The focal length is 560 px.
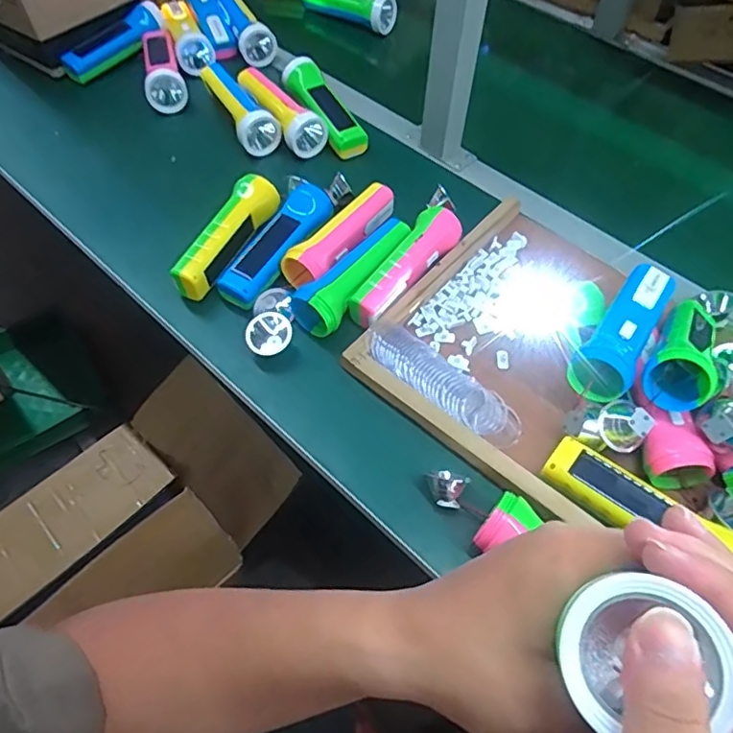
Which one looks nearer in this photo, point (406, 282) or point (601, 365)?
point (601, 365)

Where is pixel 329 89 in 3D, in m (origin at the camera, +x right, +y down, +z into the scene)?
(-0.050, -0.371, 0.752)

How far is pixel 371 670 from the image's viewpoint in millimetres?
222

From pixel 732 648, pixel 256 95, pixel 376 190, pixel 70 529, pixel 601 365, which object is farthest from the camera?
pixel 70 529

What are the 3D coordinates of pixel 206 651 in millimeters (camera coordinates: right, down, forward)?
(-73, 130, 255)

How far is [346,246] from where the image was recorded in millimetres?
605

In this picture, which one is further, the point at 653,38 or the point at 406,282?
the point at 653,38

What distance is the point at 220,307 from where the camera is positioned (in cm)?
59.2

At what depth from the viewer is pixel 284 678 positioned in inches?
9.40

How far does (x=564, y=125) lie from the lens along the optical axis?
1003 mm

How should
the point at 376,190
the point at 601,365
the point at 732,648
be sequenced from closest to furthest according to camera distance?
the point at 732,648 < the point at 601,365 < the point at 376,190

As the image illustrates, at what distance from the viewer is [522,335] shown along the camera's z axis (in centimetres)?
57.0

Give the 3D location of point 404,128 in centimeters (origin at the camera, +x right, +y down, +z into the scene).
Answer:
(5.2, -32.5, 76.5)

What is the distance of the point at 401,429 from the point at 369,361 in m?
0.073

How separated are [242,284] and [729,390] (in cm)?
45.8

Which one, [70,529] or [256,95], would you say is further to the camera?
[70,529]

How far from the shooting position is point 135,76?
0.800 m

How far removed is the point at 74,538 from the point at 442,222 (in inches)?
29.49

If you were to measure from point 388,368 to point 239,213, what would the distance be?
0.789ft

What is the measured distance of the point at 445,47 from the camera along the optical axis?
0.615 metres

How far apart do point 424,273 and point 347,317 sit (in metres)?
0.095

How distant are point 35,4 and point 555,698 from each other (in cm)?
96.4

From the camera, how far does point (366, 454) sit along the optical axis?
510mm
